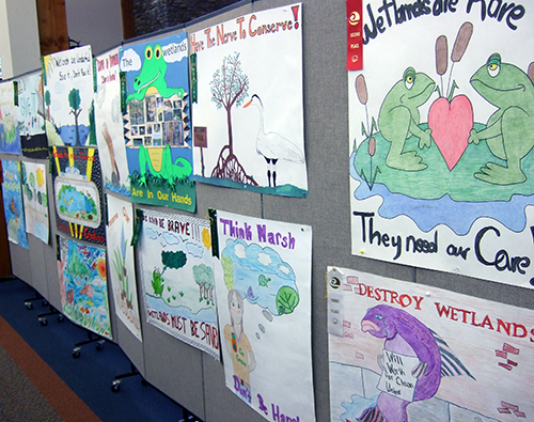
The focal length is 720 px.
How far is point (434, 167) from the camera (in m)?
1.95
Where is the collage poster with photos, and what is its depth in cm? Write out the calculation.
Position in the image: (159, 121)
Endpoints: (153, 40), (163, 204)
Span in the image = sqrt((163 - 153)**2 + (204 - 40)**2) = 164 px
True span ~ 68.0 cm
Distance = focal length * true span / span in the image = 720 * 68.0 / 164 = 298.5 cm
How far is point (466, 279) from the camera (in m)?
1.94
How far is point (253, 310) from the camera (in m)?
2.57
